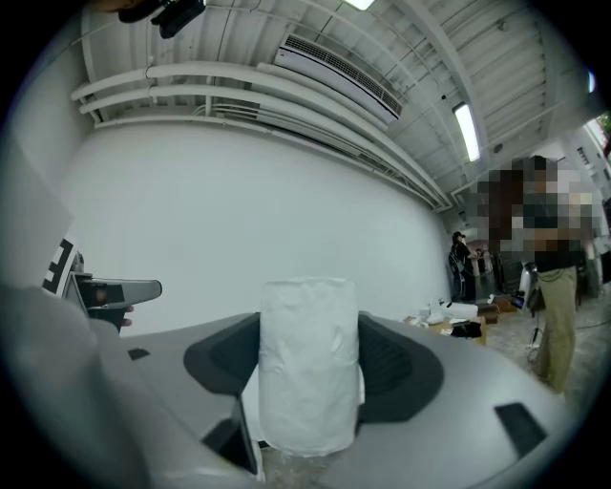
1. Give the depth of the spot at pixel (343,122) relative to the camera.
Around 111 centimeters.
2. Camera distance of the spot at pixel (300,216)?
109 centimeters.
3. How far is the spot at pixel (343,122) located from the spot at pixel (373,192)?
Just about 92 centimeters.
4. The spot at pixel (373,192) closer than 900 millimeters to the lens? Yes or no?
No
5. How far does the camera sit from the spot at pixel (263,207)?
97 centimeters.
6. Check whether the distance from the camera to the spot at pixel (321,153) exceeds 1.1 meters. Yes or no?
Yes
